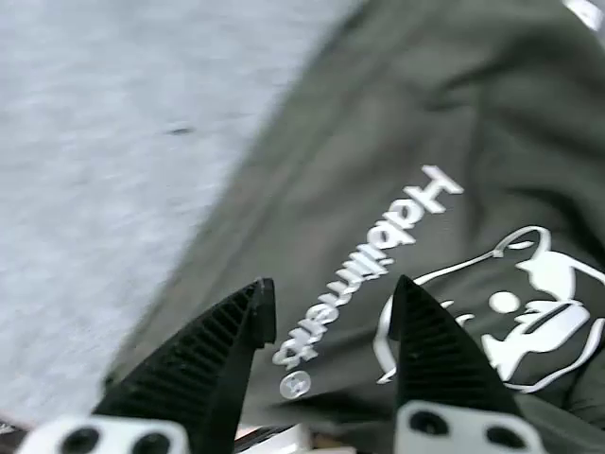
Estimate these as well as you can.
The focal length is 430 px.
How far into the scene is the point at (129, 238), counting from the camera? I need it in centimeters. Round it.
It's about 22 cm away.

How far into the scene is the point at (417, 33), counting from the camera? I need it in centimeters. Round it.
It's about 19 cm away.

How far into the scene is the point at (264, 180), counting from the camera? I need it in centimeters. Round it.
It's about 21 cm away.

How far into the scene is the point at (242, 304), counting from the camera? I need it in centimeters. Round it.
It's about 12 cm away.

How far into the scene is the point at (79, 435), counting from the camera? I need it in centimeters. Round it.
It's about 7 cm away.

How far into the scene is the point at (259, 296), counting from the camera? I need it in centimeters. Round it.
It's about 12 cm away.

